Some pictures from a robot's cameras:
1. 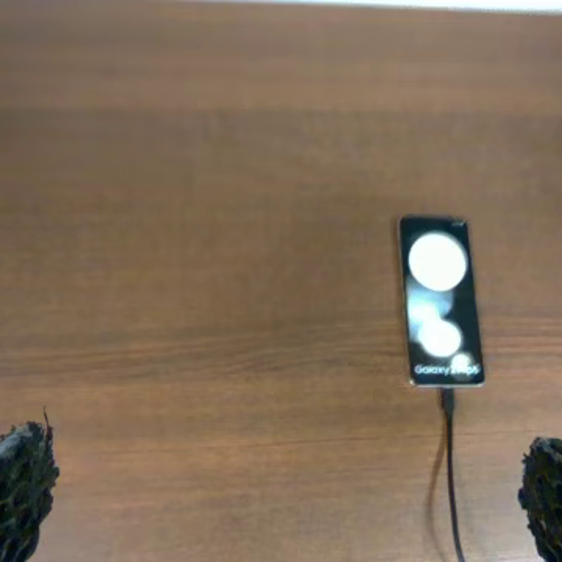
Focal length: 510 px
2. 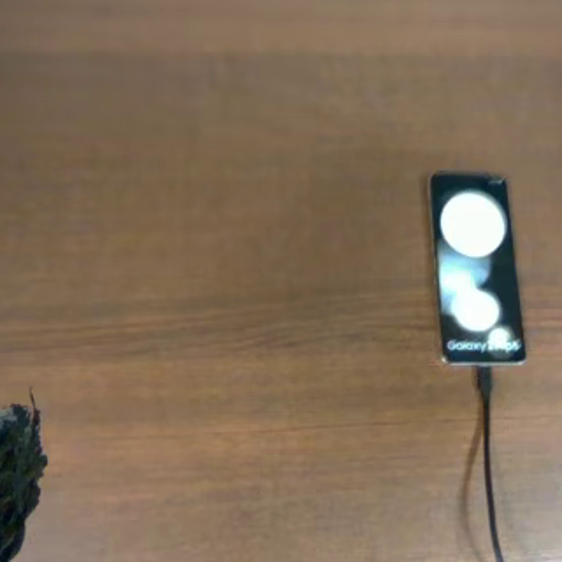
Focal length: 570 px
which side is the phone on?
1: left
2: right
2
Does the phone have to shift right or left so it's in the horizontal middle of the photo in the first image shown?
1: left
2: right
1
